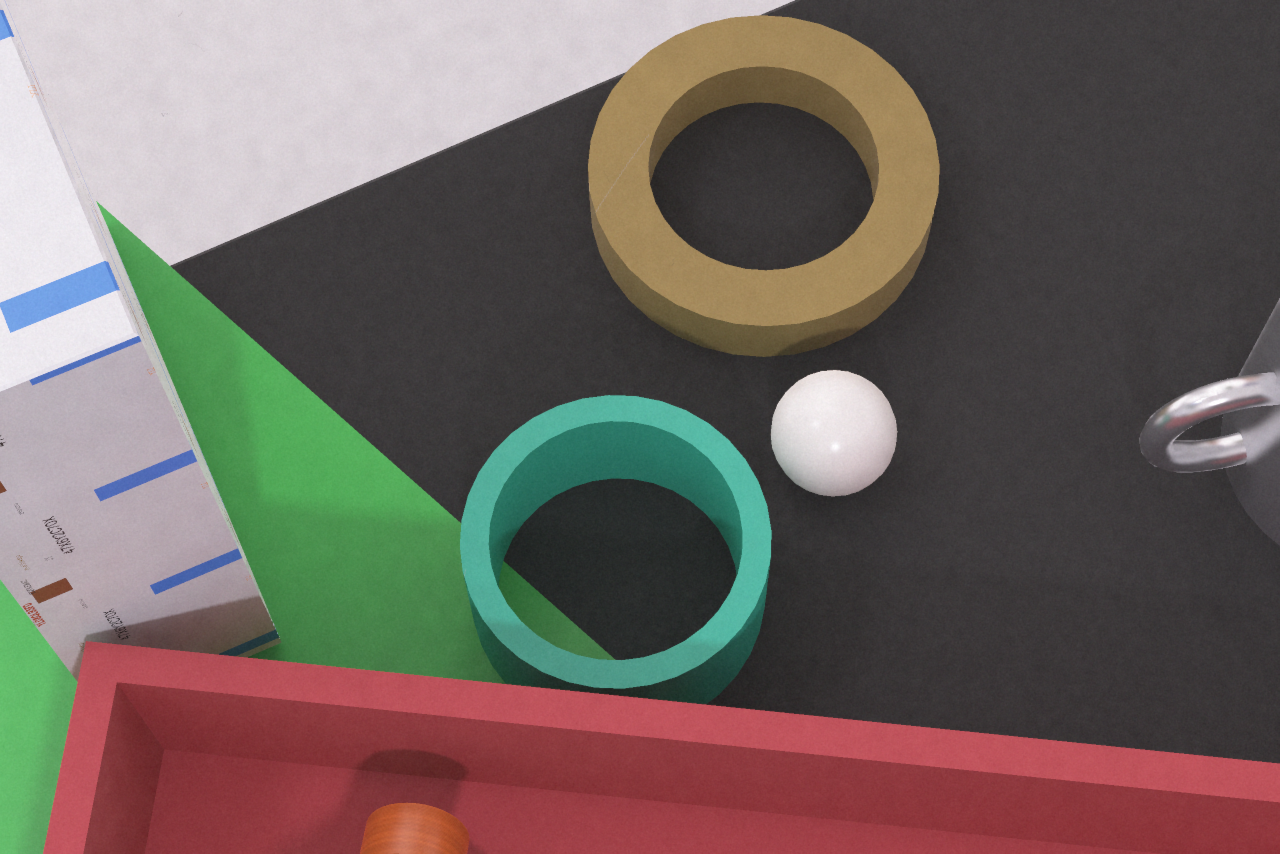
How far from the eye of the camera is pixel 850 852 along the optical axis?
751 millimetres

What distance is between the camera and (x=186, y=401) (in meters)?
0.812

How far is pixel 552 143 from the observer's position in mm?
849

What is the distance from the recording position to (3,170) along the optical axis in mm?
582

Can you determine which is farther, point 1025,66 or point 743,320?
point 1025,66

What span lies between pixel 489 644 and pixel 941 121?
247 mm

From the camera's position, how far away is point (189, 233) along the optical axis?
1.548 metres

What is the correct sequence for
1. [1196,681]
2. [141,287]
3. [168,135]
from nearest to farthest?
[1196,681] → [141,287] → [168,135]

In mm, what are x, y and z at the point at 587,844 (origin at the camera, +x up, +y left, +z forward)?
(-126, 16, 752)

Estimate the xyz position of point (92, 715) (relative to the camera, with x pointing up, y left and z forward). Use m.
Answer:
(-0.081, 0.153, 0.694)

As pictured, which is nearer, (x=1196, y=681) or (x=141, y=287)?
(x=1196, y=681)

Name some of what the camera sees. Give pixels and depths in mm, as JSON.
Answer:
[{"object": "ball", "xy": [833, 433], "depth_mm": 765}]

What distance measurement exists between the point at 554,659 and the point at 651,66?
0.715 ft

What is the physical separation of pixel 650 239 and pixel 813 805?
0.192m

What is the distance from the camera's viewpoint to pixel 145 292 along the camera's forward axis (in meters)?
0.828

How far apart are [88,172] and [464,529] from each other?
2.933ft

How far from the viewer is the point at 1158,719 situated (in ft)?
2.524

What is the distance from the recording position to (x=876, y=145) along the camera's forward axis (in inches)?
32.28
